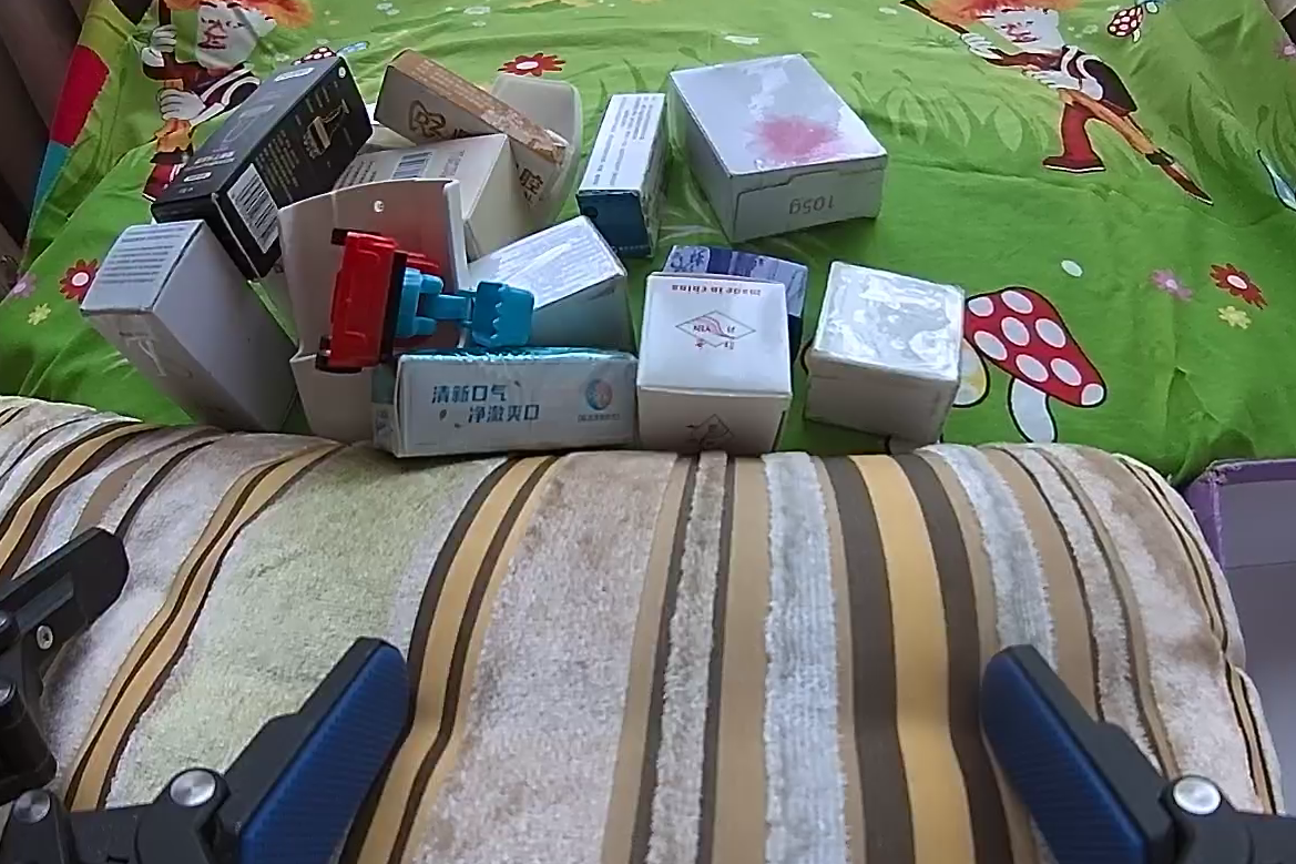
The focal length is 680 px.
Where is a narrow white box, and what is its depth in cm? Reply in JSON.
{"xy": [885, 355], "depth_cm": 18.8}
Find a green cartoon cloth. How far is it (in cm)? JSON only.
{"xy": [1119, 154], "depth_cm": 30.6}
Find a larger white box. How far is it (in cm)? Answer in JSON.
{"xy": [781, 154], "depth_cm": 23.7}
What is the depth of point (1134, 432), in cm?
21.3
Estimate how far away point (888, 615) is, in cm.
11.3
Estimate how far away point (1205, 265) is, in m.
0.258
